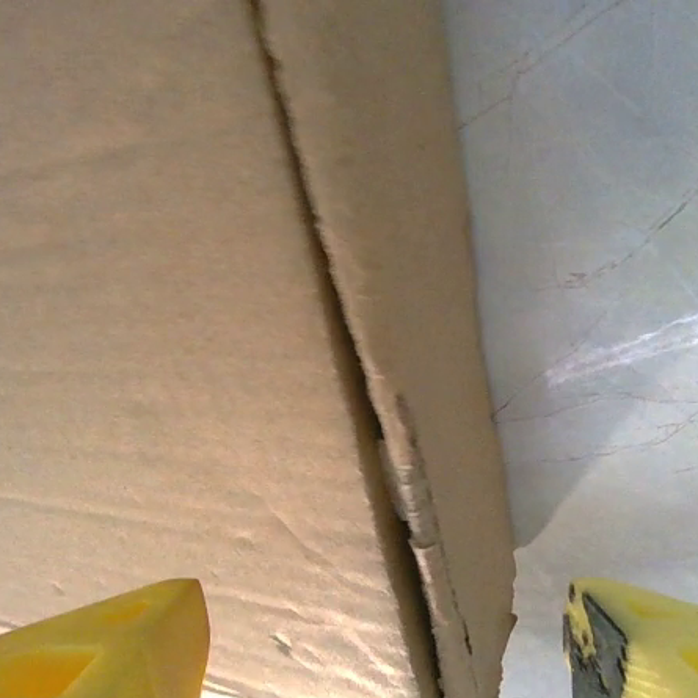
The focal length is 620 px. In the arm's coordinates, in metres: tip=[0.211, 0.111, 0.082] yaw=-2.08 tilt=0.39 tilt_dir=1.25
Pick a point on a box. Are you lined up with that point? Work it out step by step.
Box: pixel (181, 333)
Going straight down, the gripper lands at: (451, 466)
Offset right in the image ~ -0.064 m
Offset up in the image ~ 0.017 m
Image right, in the arm's axes = (cos(yaw), sin(yaw)) = (cos(-2.08), sin(-2.08)) = (-0.487, -0.873)
Image up, in the arm's axes = (-sin(yaw), cos(yaw)) = (0.873, -0.487)
Move = offset right * image right + offset up * image up = -0.064 * (-0.487, -0.873) + 0.017 * (0.873, -0.487) = (0.046, 0.048) m
Target = tip + move = (0.211, 0.111) + (0.046, 0.048) = (0.257, 0.159) m
Length of the move = sqrt(0.046**2 + 0.048**2) = 0.066 m
Lined up (within 0.02 m)? 0.066 >= 0.02, so no
